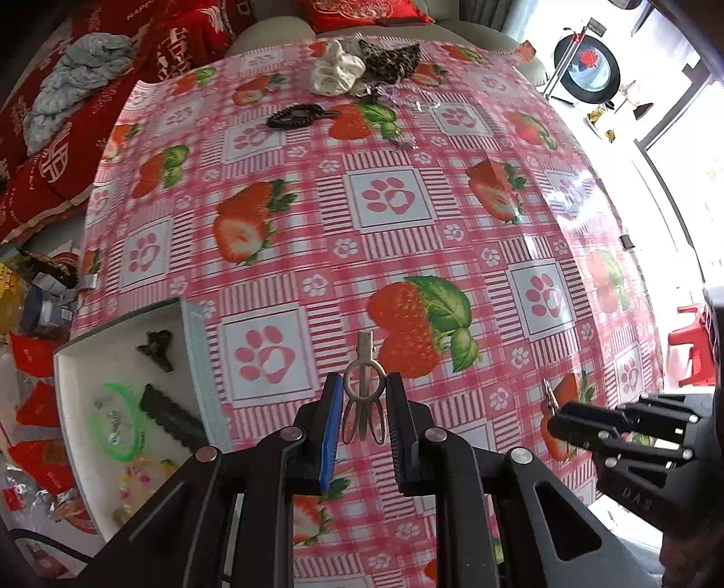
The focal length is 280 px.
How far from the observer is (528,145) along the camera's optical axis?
28.1 centimetres

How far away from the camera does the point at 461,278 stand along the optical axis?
22.7cm

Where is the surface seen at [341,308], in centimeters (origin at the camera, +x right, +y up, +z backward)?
(-1.8, 0.1, -21.5)

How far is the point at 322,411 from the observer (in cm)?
8.9

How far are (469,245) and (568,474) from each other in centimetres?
25.2

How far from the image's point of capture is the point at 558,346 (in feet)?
0.713

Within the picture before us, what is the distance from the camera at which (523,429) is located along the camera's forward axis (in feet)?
0.652

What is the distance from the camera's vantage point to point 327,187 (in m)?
0.241

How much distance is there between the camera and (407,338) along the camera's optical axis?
0.212 meters

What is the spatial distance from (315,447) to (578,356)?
10.56 inches

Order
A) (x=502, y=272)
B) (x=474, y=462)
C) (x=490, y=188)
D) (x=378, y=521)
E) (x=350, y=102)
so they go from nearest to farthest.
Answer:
(x=474, y=462) → (x=378, y=521) → (x=502, y=272) → (x=490, y=188) → (x=350, y=102)

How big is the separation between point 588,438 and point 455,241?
19.2 centimetres

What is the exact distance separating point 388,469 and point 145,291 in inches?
10.61

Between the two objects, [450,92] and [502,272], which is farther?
[450,92]

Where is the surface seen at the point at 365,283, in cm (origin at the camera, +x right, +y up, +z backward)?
(0.0, 2.0, -22.1)

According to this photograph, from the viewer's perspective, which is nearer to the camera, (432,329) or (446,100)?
(432,329)

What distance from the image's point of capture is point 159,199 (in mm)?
232

